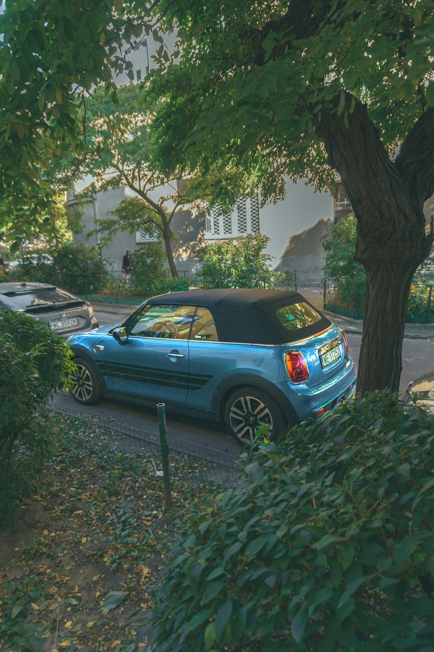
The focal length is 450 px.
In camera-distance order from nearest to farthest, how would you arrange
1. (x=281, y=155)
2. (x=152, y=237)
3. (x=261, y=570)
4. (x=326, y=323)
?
(x=261, y=570) < (x=326, y=323) < (x=281, y=155) < (x=152, y=237)

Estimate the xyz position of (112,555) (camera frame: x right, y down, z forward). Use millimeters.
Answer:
(-782, 1714, 3395)

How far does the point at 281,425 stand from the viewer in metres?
4.81

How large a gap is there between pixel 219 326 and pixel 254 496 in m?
3.66

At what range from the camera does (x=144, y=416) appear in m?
6.31

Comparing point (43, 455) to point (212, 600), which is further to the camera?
point (43, 455)

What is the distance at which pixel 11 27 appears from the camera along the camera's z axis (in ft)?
10.8

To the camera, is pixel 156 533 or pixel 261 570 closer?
pixel 261 570

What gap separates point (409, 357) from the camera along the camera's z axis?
912cm

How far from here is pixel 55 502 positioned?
4121mm

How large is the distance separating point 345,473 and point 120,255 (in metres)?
25.0

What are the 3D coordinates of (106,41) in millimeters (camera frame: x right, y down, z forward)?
(-942, -2413, 3852)

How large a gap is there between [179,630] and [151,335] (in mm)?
4794

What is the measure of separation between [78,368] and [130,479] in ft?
9.06

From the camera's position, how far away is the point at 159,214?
58.3 feet

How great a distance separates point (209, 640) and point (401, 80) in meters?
3.03

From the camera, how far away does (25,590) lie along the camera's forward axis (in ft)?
10.0

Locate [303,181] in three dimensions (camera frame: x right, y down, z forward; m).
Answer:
(3.54, -5.90, 18.55)

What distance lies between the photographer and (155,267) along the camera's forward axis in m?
19.0

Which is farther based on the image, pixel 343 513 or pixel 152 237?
pixel 152 237

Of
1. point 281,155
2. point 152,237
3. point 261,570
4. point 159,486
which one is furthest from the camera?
point 152,237

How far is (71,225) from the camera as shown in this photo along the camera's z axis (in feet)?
68.7

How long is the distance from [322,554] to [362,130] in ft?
14.0
